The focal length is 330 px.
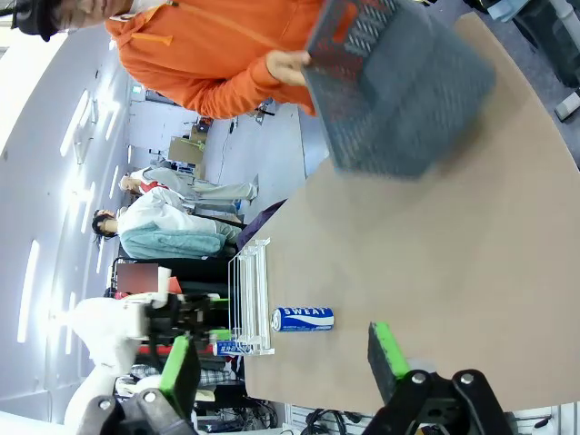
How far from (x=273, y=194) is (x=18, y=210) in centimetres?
265.6

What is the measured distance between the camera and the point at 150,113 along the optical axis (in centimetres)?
535.0

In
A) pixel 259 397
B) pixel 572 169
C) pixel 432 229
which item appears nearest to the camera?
pixel 572 169

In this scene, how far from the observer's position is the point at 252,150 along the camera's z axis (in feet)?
12.115

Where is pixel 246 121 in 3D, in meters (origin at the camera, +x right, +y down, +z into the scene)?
(-0.562, -1.257, 4.147)

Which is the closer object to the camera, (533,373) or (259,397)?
(533,373)

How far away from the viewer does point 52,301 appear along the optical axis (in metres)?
3.138

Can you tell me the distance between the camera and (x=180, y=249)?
6.491ft

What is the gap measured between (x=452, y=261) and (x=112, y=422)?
1.556ft

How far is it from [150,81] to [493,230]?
2.575 ft

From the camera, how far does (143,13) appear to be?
57.9 centimetres

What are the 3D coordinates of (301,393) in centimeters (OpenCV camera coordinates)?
(3.0, 47.4, 79.9)

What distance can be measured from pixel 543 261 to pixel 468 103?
220 mm

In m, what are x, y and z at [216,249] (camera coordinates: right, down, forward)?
(-0.465, 0.201, 2.053)

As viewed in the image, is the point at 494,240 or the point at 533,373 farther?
the point at 494,240

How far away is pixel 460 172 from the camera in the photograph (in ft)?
1.475

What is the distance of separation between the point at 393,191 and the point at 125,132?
19.456ft

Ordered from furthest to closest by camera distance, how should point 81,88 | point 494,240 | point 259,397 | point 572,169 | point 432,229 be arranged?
point 81,88 → point 259,397 → point 432,229 → point 494,240 → point 572,169

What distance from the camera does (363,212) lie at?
676 mm

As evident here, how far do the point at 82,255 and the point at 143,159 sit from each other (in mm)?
2301

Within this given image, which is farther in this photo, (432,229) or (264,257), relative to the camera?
(264,257)

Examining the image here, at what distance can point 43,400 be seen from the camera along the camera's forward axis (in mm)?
2556

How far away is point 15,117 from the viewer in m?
2.322
